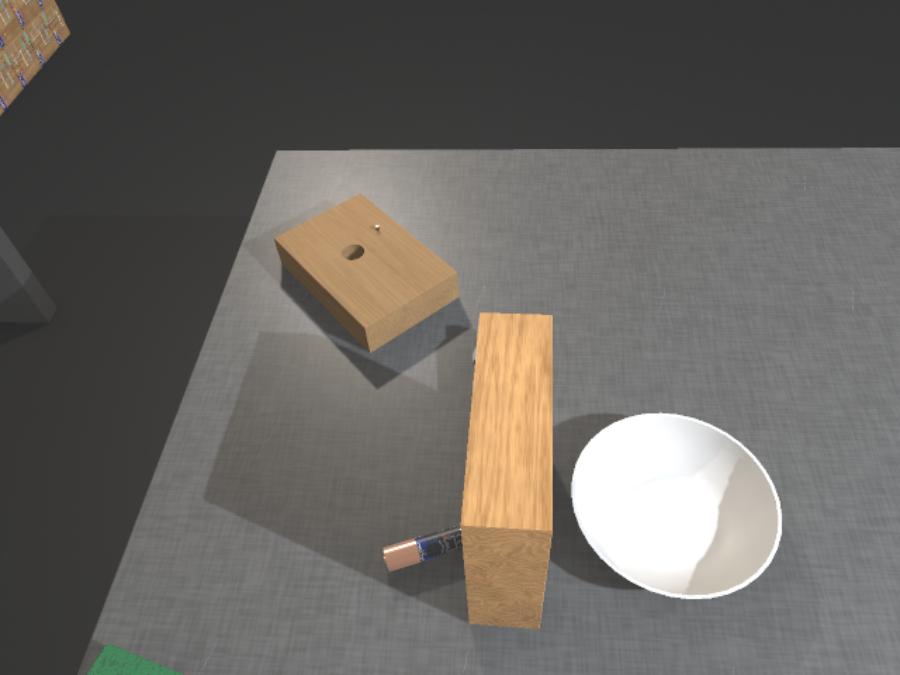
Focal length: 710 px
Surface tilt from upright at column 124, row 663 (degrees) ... 90
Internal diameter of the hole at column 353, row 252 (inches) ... 1.1
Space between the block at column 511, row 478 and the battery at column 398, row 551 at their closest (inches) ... 0.3
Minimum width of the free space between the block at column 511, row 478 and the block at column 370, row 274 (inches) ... 6.5
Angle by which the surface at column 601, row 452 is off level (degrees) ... 52
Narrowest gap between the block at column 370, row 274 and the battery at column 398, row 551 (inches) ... 9.1
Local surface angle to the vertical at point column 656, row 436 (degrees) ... 44
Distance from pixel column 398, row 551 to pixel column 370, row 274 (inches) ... 12.8
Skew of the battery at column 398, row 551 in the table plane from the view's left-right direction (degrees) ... 17
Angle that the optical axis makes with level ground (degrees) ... 49
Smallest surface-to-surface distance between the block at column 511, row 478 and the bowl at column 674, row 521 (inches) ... 1.0
